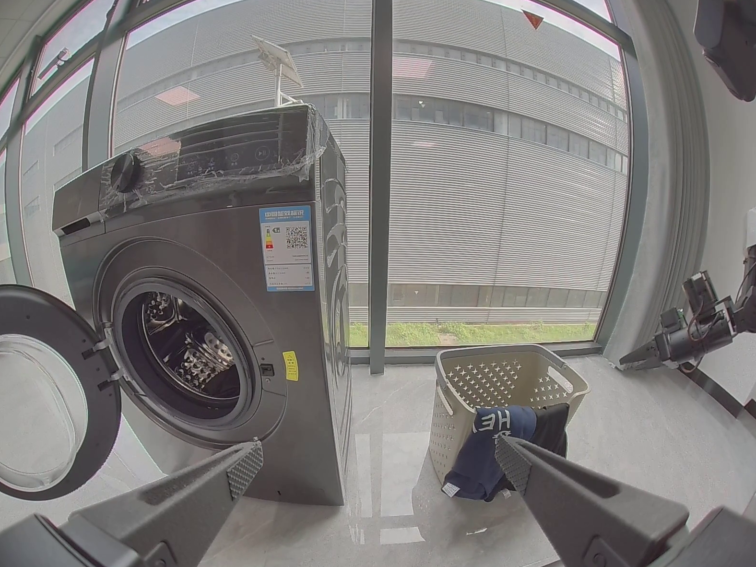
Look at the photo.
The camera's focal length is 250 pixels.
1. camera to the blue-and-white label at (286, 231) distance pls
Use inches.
11.4 in
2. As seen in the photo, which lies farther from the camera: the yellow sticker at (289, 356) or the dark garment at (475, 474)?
the dark garment
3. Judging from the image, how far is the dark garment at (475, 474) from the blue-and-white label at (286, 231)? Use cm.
56.8 cm
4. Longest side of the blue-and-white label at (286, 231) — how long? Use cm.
10.8 cm
